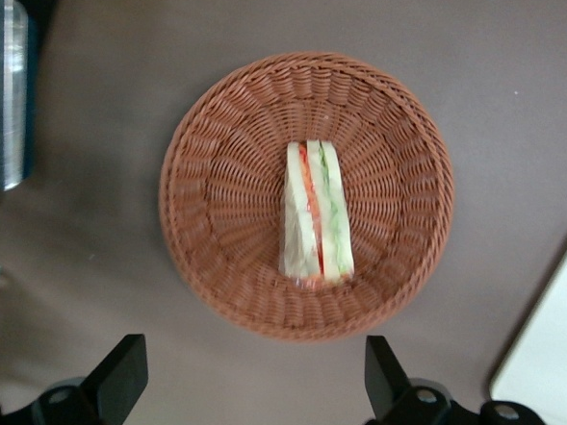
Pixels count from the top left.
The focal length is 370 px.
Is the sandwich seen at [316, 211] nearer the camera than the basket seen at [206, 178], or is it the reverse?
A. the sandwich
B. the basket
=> A
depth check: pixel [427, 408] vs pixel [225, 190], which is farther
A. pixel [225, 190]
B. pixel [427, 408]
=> A
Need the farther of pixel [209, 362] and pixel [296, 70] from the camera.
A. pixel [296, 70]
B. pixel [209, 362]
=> B
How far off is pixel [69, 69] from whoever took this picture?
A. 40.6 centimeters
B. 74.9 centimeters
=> A
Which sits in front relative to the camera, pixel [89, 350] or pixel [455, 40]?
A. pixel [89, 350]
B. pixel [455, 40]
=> B
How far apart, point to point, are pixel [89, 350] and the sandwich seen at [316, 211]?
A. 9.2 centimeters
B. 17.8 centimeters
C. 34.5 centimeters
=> C
